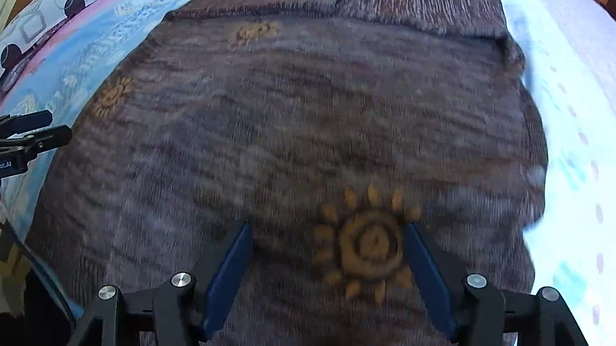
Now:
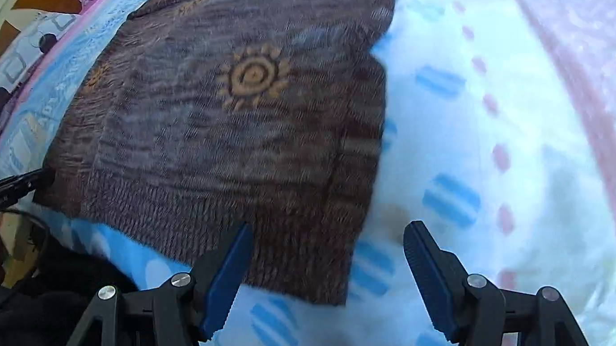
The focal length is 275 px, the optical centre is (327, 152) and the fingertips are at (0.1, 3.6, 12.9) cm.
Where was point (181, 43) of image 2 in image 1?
[245, 113]
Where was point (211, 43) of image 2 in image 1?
[296, 137]
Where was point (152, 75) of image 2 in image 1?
[196, 157]
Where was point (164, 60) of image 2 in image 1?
[216, 135]
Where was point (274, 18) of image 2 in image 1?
[396, 126]
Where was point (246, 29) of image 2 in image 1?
[355, 130]
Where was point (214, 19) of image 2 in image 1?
[299, 86]
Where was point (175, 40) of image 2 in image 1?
[236, 106]
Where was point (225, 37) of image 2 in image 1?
[321, 133]
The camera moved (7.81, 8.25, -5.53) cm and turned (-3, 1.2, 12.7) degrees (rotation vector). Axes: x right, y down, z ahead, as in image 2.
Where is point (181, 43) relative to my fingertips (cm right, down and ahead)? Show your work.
Match in image 1: (245, 113)
Lens distortion: too large to triangulate
Depth ≈ 21.9 cm
Right of the camera ≈ -13.8 cm
Down from the camera ≈ -10.4 cm
Offset = (right, down, depth) - fingertips = (-13.8, -10.4, 21.9) - (0.1, 3.6, 12.9) = (-13.9, -14.0, 9.0) cm
Between the fingers? no
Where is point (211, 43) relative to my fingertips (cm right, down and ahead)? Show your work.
Match in image 1: (296, 137)
Lens distortion: too large to triangulate
Depth ≈ 20.7 cm
Right of the camera ≈ -9.9 cm
Down from the camera ≈ -9.3 cm
Offset = (right, down, depth) - fingertips = (-9.9, -9.3, 20.7) - (0.1, 3.6, 12.9) = (-10.0, -12.9, 7.8) cm
Between the fingers? no
